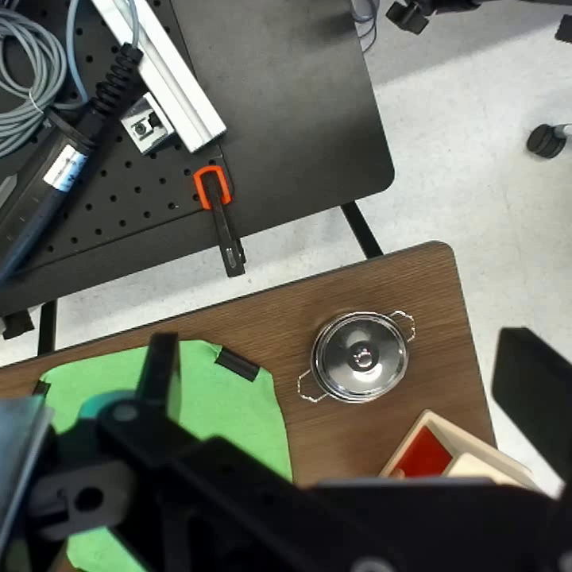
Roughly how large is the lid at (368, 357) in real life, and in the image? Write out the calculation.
True span ≈ 10.1 cm
Endpoints: (312, 357), (407, 357)
Span in the image = 407 − 312 = 95 px
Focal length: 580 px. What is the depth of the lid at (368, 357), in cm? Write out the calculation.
Depth = focal length × true span ÷ span in the image = 580 × 10.1 ÷ 95 = 61.7 cm
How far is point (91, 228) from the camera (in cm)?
58.4
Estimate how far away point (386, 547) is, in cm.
7.3
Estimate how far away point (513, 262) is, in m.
1.311
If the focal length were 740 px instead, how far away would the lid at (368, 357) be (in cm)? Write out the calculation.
Depth = focal length × true span ÷ span in the image = 740 × 10.1 ÷ 95 = 78.7 cm
